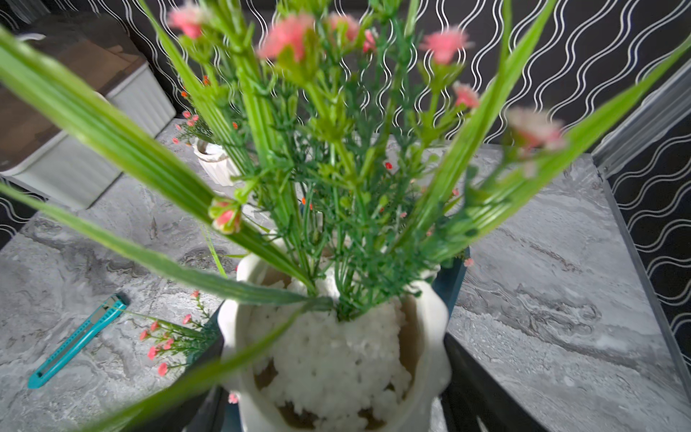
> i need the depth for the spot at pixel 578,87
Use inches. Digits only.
16.4
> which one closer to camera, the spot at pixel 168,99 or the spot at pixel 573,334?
spot at pixel 573,334
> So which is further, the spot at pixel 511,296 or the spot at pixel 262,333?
spot at pixel 511,296
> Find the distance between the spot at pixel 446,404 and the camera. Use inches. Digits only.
3.2
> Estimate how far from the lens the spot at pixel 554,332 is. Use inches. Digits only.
13.2
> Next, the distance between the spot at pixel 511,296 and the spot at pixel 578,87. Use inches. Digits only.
14.1
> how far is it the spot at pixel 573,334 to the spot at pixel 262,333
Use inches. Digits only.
17.5
